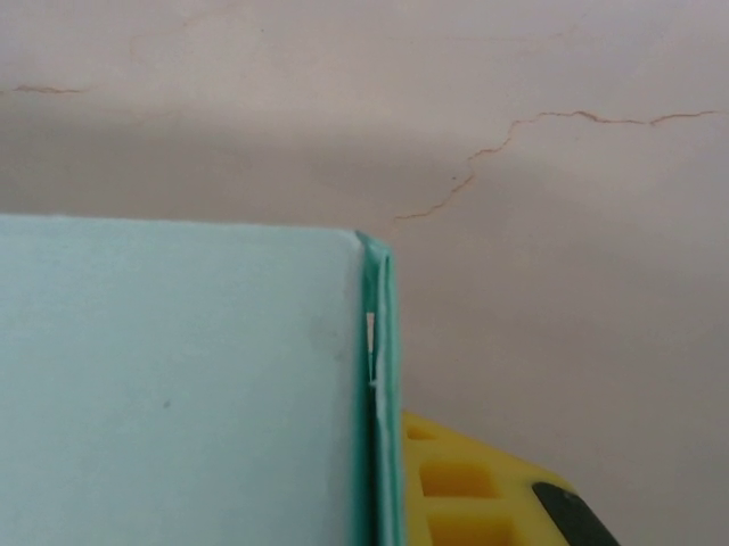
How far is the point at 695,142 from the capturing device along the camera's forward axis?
157 mm

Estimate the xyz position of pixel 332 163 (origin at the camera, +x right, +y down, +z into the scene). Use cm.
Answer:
(-1.1, -3.9, 15.8)

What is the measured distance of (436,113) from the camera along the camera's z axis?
0.532 ft

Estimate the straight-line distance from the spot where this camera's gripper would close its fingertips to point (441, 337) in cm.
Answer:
5.4

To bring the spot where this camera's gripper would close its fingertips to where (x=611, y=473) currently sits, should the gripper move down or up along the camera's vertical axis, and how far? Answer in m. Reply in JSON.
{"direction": "down", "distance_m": 0.025}

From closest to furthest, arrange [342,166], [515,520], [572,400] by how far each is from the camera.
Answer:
[515,520] → [572,400] → [342,166]

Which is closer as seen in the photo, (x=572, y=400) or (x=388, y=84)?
(x=572, y=400)

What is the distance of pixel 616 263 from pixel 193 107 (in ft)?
0.520

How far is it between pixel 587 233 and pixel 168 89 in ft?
0.524

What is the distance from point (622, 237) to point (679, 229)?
0.77 inches

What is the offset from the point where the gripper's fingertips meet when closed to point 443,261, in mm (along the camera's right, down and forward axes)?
(25, -38, 53)

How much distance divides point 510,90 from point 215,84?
0.110m

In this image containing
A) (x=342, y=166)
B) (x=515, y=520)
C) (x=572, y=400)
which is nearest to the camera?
(x=515, y=520)

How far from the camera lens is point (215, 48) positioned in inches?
6.78

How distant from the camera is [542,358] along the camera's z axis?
0.138 m

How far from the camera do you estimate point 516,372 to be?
137mm

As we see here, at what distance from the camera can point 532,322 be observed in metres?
0.141

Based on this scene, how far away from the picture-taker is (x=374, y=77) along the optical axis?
167 mm

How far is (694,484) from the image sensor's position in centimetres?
12.7

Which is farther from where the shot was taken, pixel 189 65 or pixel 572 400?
pixel 189 65

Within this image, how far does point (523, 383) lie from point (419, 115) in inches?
3.89

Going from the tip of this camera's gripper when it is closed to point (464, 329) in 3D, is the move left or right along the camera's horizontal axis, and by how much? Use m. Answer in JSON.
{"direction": "right", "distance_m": 0.031}

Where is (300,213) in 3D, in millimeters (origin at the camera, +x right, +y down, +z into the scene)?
(-21, -20, 153)

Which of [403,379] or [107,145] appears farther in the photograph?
[107,145]

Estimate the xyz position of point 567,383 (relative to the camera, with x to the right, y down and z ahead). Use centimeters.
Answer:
(6.3, 3.4, 13.6)

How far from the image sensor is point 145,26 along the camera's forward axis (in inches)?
6.92
